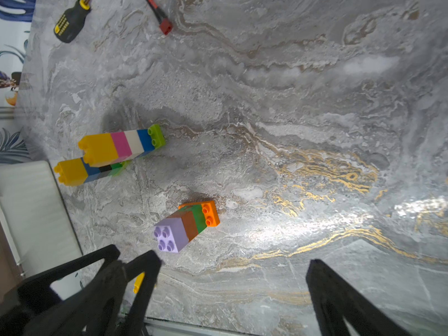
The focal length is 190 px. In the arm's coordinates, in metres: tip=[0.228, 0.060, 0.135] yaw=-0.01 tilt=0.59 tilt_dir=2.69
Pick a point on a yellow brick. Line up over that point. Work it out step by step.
Yellow brick: pixel (97, 146)
Where the gripper would land: (282, 191)
Offset right in the picture ≈ -0.196 m
Offset up in the picture ≈ 0.039 m
Picture right, in the arm's axes = (cos(yaw), sin(yaw)) = (cos(-0.01), sin(-0.01)) = (1.000, -0.010)
Picture up, in the arm's axes = (-sin(yaw), cos(yaw)) = (0.010, 1.000)
Move = offset right × picture right + offset up × picture up = -0.196 × (1.000, -0.010) + 0.039 × (0.010, 1.000) = (-0.196, 0.041) m
Target = tip + move = (0.228, 0.060) + (-0.196, 0.041) = (0.032, 0.101) m
Length of the move = √((-0.196)² + 0.041²) = 0.200 m
Already lined up (within 0.02 m)? 0.200 ≥ 0.02, so no
